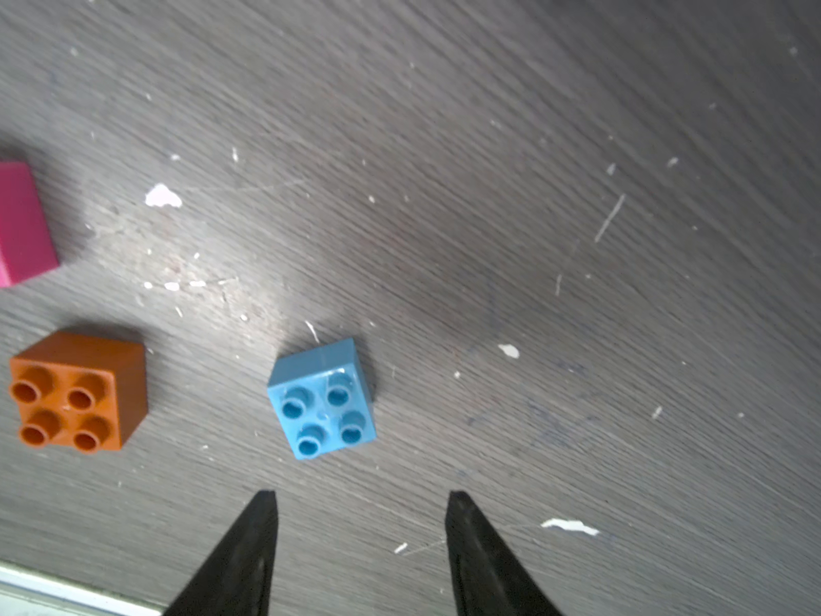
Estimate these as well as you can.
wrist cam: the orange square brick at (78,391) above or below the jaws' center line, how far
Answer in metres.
0.014 metres up
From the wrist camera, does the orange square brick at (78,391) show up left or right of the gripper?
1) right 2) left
2) left
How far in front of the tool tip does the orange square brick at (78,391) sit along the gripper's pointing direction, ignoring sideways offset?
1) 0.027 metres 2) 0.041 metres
1) 0.027 metres
